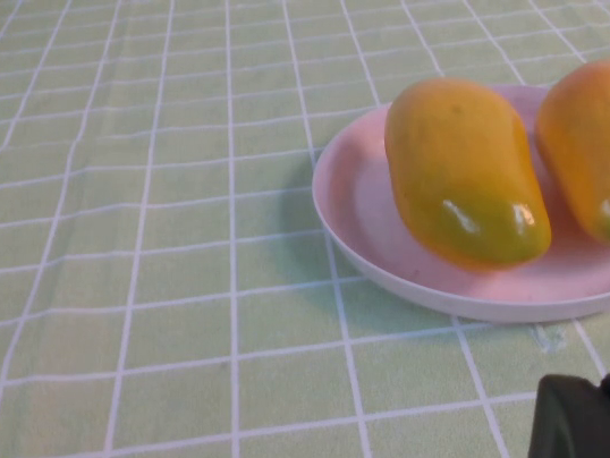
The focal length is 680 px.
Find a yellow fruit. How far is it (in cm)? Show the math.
Pixel: (467, 193)
Opposite edges: (394, 192), (530, 157)
Apparent size = √((530 − 394)² + (192 − 157)²) = 140 px
Actual size ≈ 6.0 cm
Distance = focal length × actual size ÷ apparent size = 680 × 6.0 ÷ 140 = 29.1 cm
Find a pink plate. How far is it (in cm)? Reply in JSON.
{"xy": [583, 277], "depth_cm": 30.9}
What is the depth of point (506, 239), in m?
0.28
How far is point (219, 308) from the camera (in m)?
0.32
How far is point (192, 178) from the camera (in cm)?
40.2
